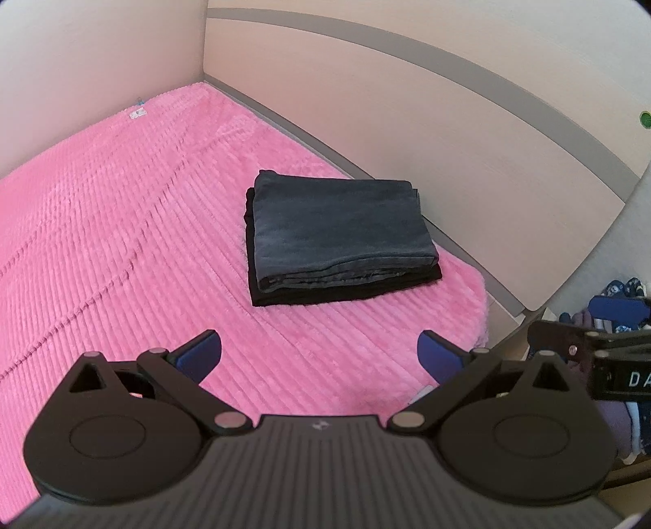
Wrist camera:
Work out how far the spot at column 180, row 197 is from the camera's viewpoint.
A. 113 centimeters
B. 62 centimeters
B.
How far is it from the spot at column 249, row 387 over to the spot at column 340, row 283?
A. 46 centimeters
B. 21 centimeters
B.
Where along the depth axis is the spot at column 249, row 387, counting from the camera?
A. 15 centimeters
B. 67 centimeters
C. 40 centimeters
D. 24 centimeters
C.
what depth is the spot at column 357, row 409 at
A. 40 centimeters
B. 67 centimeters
A.
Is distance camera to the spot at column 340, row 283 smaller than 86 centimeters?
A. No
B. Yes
B.
